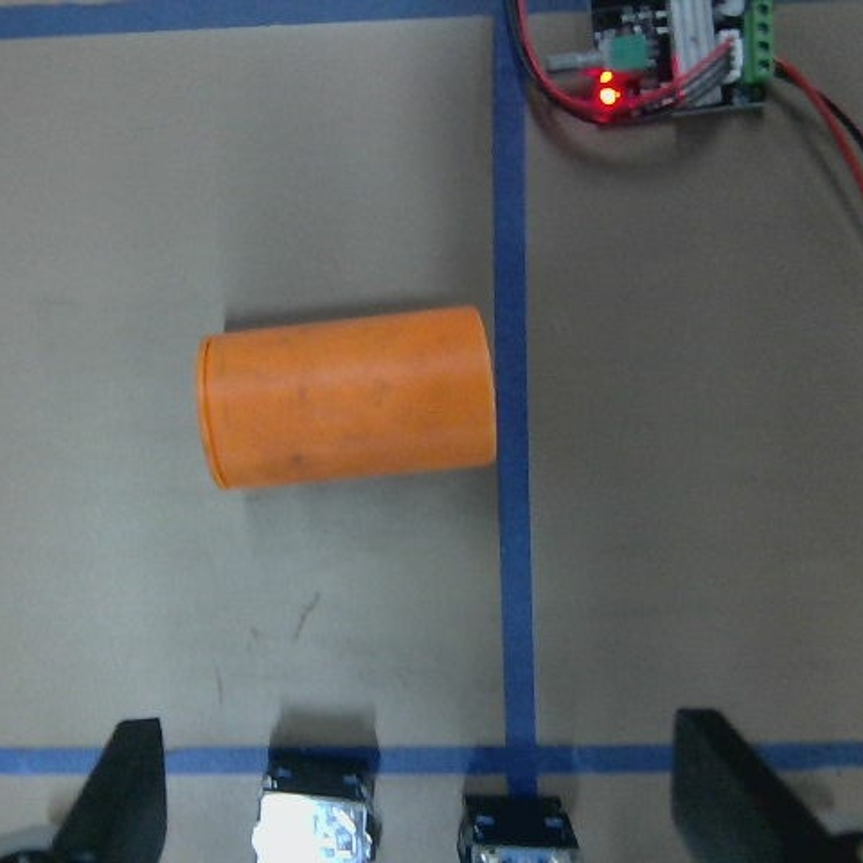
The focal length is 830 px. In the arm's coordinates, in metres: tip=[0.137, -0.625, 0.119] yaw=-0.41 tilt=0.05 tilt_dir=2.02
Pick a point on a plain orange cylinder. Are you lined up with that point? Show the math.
Plain orange cylinder: at (387, 394)
Going straight down, the gripper lands at: (399, 581)
Error right in the picture ≈ -0.003 m
Error up in the picture ≈ 0.063 m
Picture right, in the arm's axes = (cos(yaw), sin(yaw)) = (cos(-0.41), sin(-0.41)) = (0.917, -0.399)
Picture up, in the arm's axes = (-sin(yaw), cos(yaw)) = (0.399, 0.917)
Move = error right * picture right + error up * picture up = -0.003 * (0.917, -0.399) + 0.063 * (0.399, 0.917) = (0.022, 0.059) m
Target = tip + move = (0.137, -0.625) + (0.022, 0.059) = (0.159, -0.566) m
Distance to move = sqrt(0.022^2 + 0.059^2) = 0.063 m
Lined up (within 0.02 m)? 0.063 >= 0.02, so no
